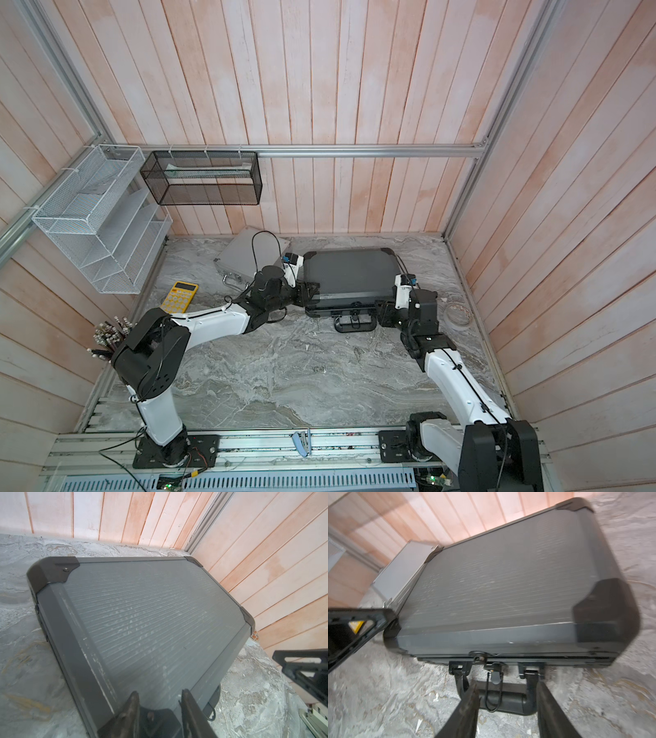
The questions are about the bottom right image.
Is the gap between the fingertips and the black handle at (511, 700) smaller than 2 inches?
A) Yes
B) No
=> B)
